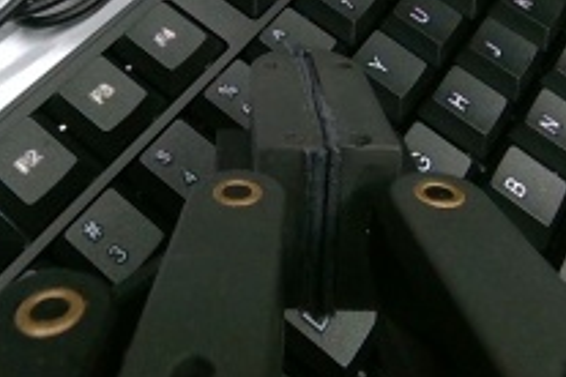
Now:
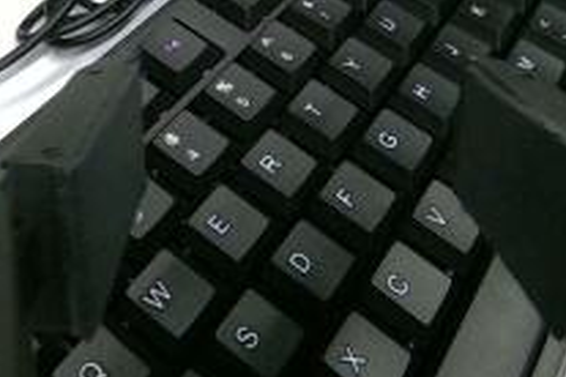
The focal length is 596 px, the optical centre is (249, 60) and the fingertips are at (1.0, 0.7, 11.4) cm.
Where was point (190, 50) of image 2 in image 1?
[186, 42]
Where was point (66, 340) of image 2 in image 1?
out of view
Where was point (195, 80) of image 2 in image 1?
[191, 80]
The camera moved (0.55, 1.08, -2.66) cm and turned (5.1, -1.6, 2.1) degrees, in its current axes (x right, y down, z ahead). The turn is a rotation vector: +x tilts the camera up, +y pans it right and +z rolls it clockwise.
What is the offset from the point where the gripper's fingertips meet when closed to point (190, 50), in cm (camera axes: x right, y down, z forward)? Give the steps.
Same point in image 1: (186, 42)
Lens distortion: small
With the camera's turn undone = (186, 42) rotated by (-5.1, 1.6, -2.1) degrees = (203, 97)
Disparity in y = 97 - 50 = 47 px
Pixels from centre = 97 - 60 = 37 px
Depth = (focal length × move down - pixels from centre × move ahead) / disparity = (596 × 1.08 - 37 × (-2.66)) / 47 = (643.68 - (-98.42)) / 47 = 742.1 / 47 = 15.8 cm
Right of the camera = (x - centre x) × depth / focal length = (190 - 249) × 15.8 / 596 = -1.6 cm
Down from the camera = (y - centre y) × depth / focal length = (50 - 60) × 15.8 / 596 = -0.3 cm
Offset = (right, down, depth) - fingertips = (-1.6, -0.3, 15.8) - (1.0, 0.7, 11.4) = (-2.6, -1.0, 4.4) cm
Would the fingertips close on that exact spot? no
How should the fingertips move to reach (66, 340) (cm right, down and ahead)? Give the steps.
Same point in image 1: out of view, so can't triangulate
Depth ≈ 11.4 cm
Right of the camera = (x - centre x) × depth / focal length = (66 - 249) × 11.4 / 596 = -3.5 cm
Down from the camera = (y - centre y) × depth / focal length = (340 - 60) × 11.4 / 596 = 5.4 cm
Offset = (right, down, depth) - fingertips = (-3.5, 5.4, 11.4) - (1.0, 0.7, 11.4) = (-4.5, 4.7, 0.0) cm
Would the fingertips close on that exact spot? no
